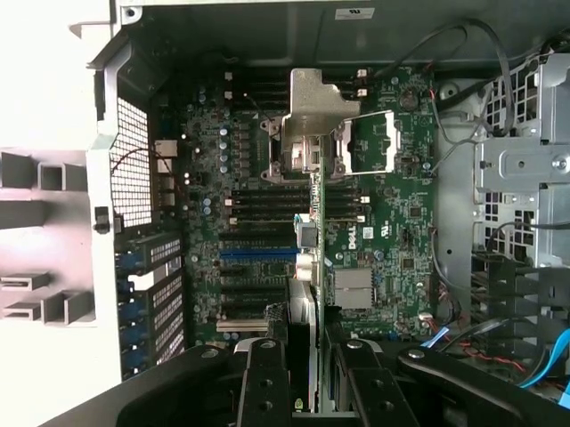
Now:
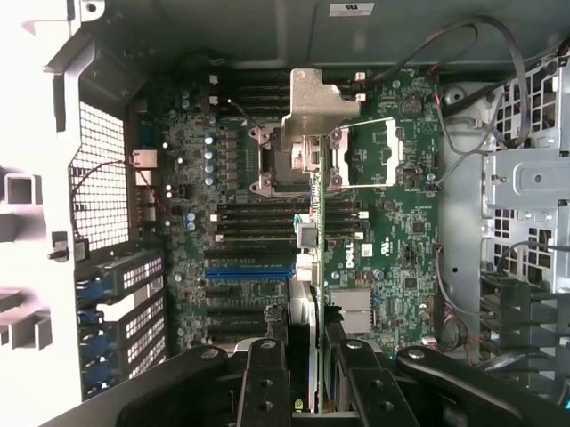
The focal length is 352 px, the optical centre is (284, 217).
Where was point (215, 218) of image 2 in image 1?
[229, 202]
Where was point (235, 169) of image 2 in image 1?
[247, 158]
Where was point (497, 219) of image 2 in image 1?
[487, 204]
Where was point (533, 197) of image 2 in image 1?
[516, 181]
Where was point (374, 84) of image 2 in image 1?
[374, 81]
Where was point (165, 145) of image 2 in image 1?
[183, 136]
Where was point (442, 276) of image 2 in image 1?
[437, 256]
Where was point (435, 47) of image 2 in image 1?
[429, 47]
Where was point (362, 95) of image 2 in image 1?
[364, 90]
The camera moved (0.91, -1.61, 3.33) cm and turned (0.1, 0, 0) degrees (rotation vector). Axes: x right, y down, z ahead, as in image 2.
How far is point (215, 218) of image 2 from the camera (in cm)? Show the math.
Same point in image 1: (229, 202)
Lens distortion: small
Without the rotation = (229, 202) rotated by (-0.1, 0, 0) degrees = (229, 203)
Shift in y = 203 - 218 = -15 px
Pixels from centre = 203 - 217 = -14 px
Depth = (focal length × move down - pixels from centre × move ahead) / shift = (352 × (-1.61) - (-14) × 3.33) / (-15) = (-566.72 - (-46.62)) / (-15) = -520.1 / (-15) = 34.7 cm
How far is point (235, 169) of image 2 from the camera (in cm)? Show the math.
Same point in image 1: (247, 158)
Lens distortion: small
Without the rotation = (247, 158) rotated by (-0.1, 0, 0) degrees = (247, 159)
Shift in x = 247 - 235 = 12 px
Pixels from centre = 247 - 284 = -37 px
Depth = (focal length × move right - pixels from centre × move ahead) / shift = (352 × 0.91 - (-37) × 3.33) / 12 = (320.32 - (-123.21)) / 12 = 443.53 / 12 = 37.0 cm
